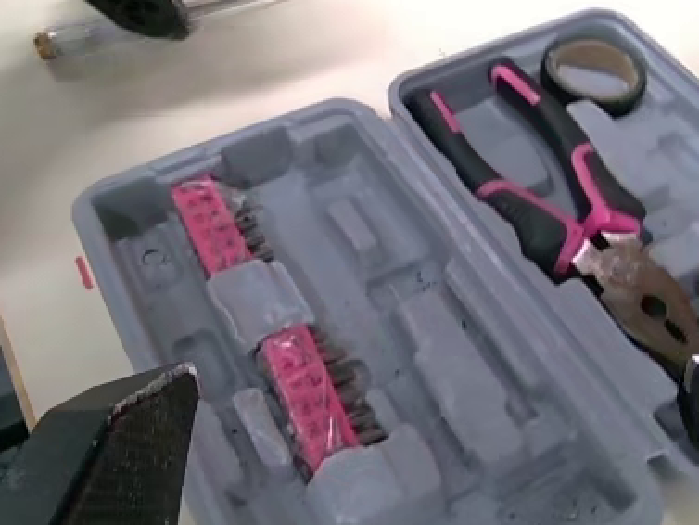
Is it the spot at (362, 271) or the spot at (551, 462) that's farther from the camera?
the spot at (362, 271)

Work out how far the spot at (364, 36) is from the camera's viewpoint. Measure in inches.
about 13.9 inches

In terms of distance to the camera, which is greater: the spot at (601, 414) or the spot at (436, 6)?
the spot at (436, 6)

Tell me the distance from the viewpoint to the spot at (455, 436). Measure in inches.
about 8.7 inches

Length of the straight line joining the spot at (551, 462) and the spot at (455, 436), in inches?
about 1.2 inches

what is distance of the spot at (379, 436) to the camera
Measure in inches.
about 8.7 inches

